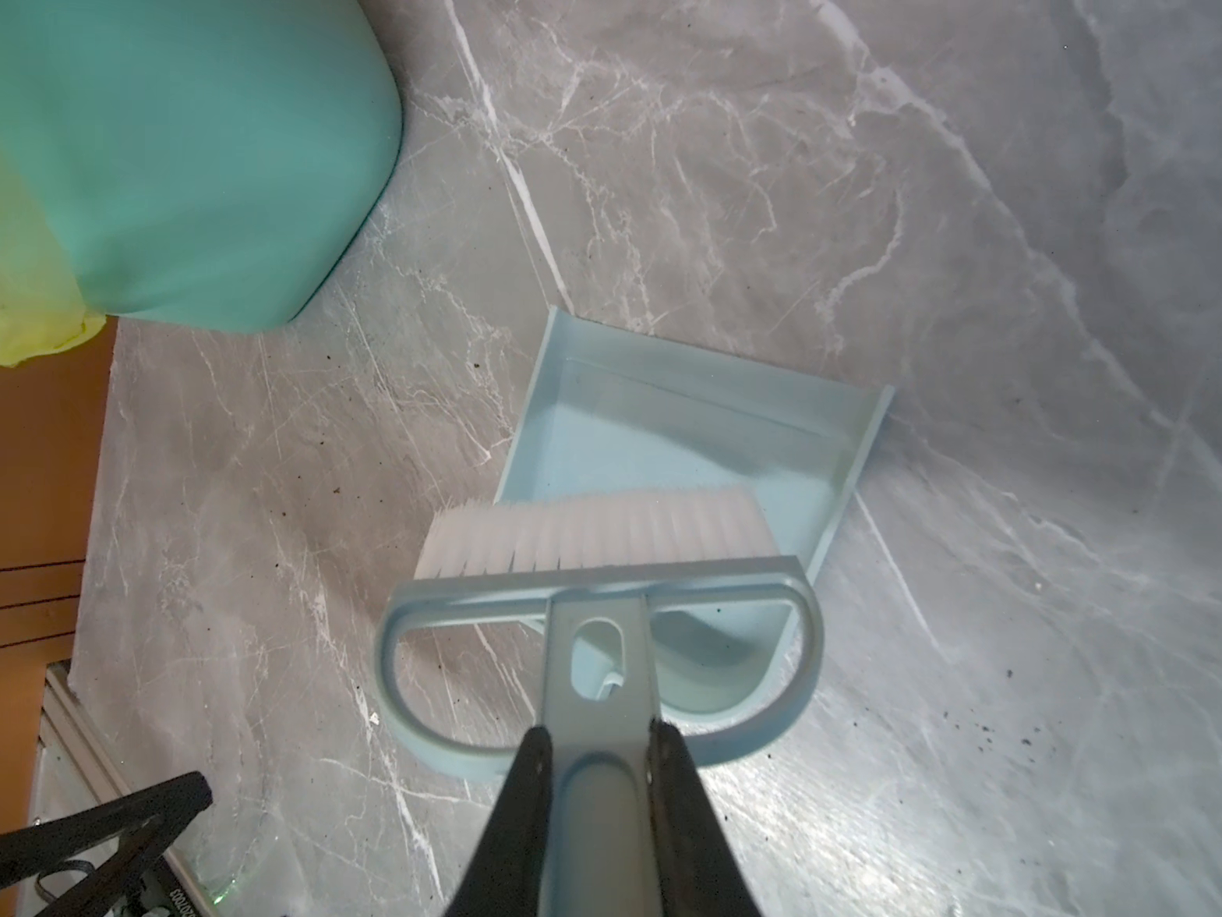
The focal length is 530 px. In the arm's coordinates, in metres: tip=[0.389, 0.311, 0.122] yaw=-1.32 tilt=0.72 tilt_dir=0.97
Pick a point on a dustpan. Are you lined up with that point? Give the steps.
Dustpan: at (679, 438)
Going straight down, the gripper lands at: (744, 620)
Offset right in the picture ≈ -0.024 m
Offset up in the picture ≈ 0.061 m
Picture right, in the arm's axes = (cos(yaw), sin(yaw)) = (cos(-1.32), sin(-1.32)) = (0.248, -0.969)
Picture up, in the arm's axes = (-sin(yaw), cos(yaw)) = (0.969, 0.248)
Move = offset right · picture right + offset up · picture up = -0.024 · (0.248, -0.969) + 0.061 · (0.969, 0.248) = (0.053, 0.038) m
Target = tip + move = (0.389, 0.311) + (0.053, 0.038) = (0.442, 0.349) m
Length of the move = √(0.053² + 0.038²) = 0.065 m
Lined up (within 0.02 m)? 0.065 ≥ 0.02, so no
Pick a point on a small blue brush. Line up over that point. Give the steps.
Small blue brush: at (601, 598)
Going straight down, the gripper lands at: (744, 620)
Offset right in the picture ≈ -0.005 m
Offset up in the picture ≈ 0.023 m
Picture right, in the arm's axes = (cos(yaw), sin(yaw)) = (cos(-1.32), sin(-1.32)) = (0.248, -0.969)
Picture up, in the arm's axes = (-sin(yaw), cos(yaw)) = (0.969, 0.248)
Move = offset right · picture right + offset up · picture up = -0.005 · (0.248, -0.969) + 0.023 · (0.969, 0.248) = (0.021, 0.011) m
Target = tip + move = (0.389, 0.311) + (0.021, 0.011) = (0.410, 0.322) m
Length of the move = √(0.021² + 0.011²) = 0.024 m
Already lined up (within 0.02 m)? 0.024 ≥ 0.02, so no
